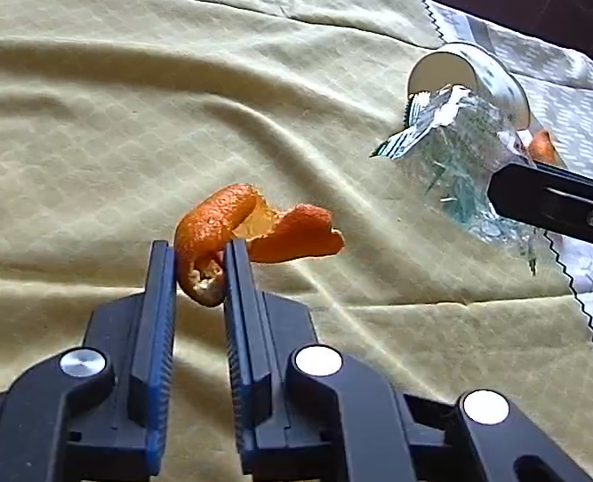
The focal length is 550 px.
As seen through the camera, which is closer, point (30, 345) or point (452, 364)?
point (30, 345)

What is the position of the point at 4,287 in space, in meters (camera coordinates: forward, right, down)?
(0.172, -0.100, 0.020)

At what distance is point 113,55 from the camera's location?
26.4 centimetres

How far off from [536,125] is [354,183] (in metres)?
0.227

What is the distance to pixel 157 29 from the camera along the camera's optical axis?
0.303m

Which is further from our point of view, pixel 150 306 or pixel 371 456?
pixel 150 306

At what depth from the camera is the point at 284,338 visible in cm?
9.6

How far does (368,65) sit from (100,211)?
0.235 meters

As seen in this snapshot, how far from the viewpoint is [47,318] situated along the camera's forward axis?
17.4cm

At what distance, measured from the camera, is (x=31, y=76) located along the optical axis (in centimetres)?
23.9

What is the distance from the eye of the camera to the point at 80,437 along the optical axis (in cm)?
7.2

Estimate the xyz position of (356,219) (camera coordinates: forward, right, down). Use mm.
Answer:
(266, 29, -10)

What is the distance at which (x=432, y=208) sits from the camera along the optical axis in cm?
30.0

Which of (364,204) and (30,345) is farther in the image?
(364,204)

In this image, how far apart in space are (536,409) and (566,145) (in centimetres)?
26.6

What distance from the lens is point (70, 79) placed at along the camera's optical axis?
9.79 inches
